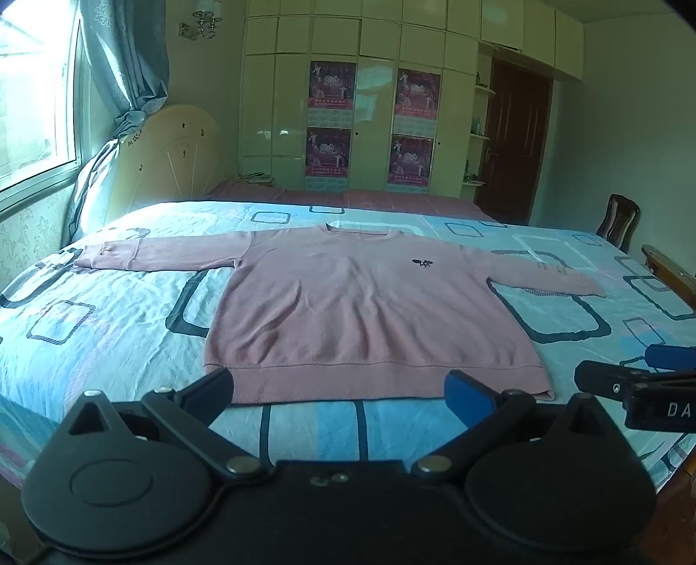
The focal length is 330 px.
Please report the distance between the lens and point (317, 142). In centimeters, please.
Roughly 256.3 cm from the viewpoint.
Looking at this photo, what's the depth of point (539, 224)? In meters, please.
About 3.265 m.
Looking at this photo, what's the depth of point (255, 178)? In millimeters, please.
Estimated at 2564 mm.
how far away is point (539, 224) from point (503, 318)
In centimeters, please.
Looks like 357.9 cm.
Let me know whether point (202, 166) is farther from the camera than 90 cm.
Yep.
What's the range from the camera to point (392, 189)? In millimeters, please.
It's roughly 2784 mm from the lens.
